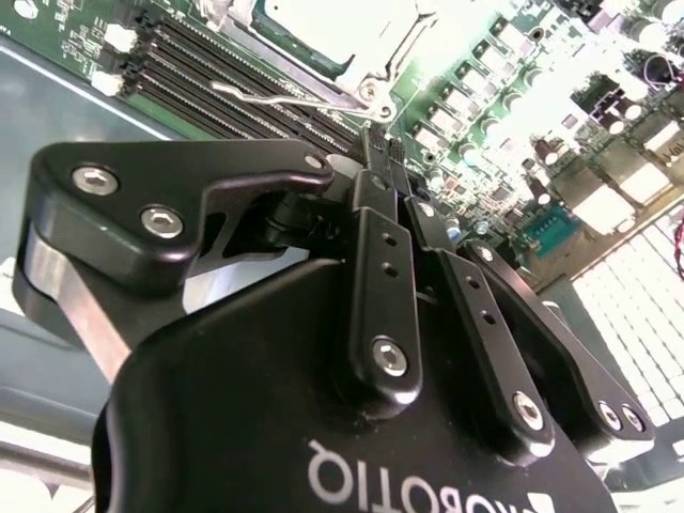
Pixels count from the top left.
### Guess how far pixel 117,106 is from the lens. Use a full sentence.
Pixel 117,106 is at a depth of 7.4 inches.

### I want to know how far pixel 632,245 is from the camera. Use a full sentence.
Pixel 632,245 lies at roughly 7.3 inches from the camera.

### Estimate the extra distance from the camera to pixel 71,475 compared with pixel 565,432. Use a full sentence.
Along the optical axis, pixel 71,475 is offset behind pixel 565,432 by 6.7 inches.

